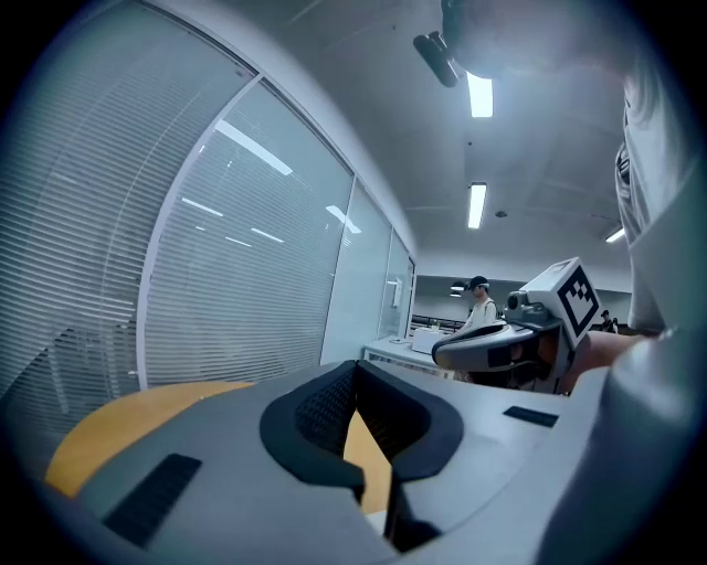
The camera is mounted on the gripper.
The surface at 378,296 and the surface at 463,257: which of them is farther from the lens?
the surface at 463,257

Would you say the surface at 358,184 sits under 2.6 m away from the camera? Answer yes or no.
yes

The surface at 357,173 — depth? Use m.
1.50 m

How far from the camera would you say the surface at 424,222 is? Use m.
3.80 m

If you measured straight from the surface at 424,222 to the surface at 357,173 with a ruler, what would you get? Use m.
2.89 m

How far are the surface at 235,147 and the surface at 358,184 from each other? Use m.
1.21 m

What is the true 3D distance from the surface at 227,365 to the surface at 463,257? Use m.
4.58 m

